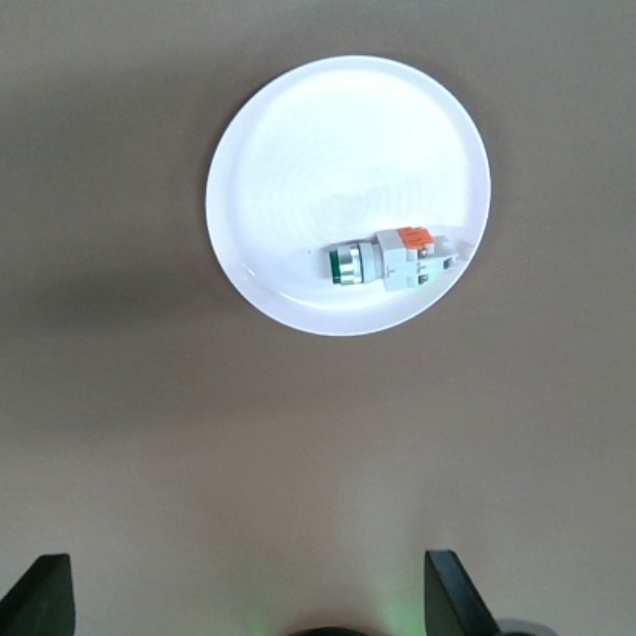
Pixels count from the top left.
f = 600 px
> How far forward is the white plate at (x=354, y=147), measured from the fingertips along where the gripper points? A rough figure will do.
Approx. 24 cm.
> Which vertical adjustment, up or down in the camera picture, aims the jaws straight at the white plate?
Up.
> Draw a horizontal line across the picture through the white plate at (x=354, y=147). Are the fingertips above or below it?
Below.
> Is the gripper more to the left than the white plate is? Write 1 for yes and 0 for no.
1
